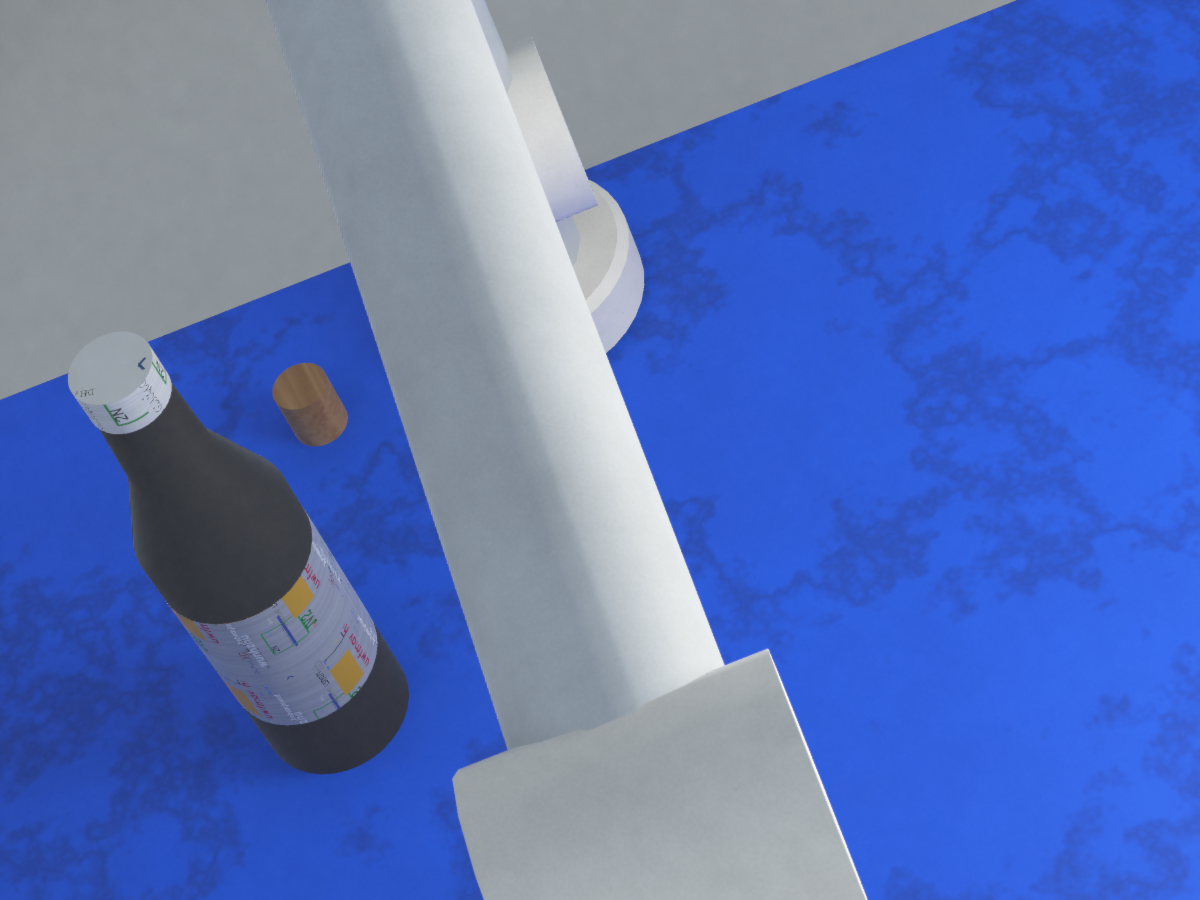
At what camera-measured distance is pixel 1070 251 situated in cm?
114.5

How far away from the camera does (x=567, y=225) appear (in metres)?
1.153

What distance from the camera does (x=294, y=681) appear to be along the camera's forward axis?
3.403ft

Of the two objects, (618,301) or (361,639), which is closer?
(361,639)

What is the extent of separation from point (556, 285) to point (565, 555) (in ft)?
0.290

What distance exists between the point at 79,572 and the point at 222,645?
0.187 meters

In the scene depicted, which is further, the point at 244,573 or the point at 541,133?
the point at 541,133

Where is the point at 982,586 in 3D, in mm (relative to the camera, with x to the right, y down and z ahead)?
(146, 52, 1065)

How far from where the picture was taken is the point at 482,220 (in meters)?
0.729

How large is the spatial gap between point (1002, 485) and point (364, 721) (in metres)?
0.264

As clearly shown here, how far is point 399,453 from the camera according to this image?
46.24 inches

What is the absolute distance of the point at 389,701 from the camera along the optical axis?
108.4cm

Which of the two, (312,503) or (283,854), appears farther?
(312,503)

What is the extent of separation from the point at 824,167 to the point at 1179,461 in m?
0.220

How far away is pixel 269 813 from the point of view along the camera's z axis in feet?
3.574

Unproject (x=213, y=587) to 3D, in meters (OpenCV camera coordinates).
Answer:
(-0.136, 0.048, 0.983)

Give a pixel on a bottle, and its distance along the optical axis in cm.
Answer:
(243, 568), 98.1 cm

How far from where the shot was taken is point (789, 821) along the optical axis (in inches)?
24.28
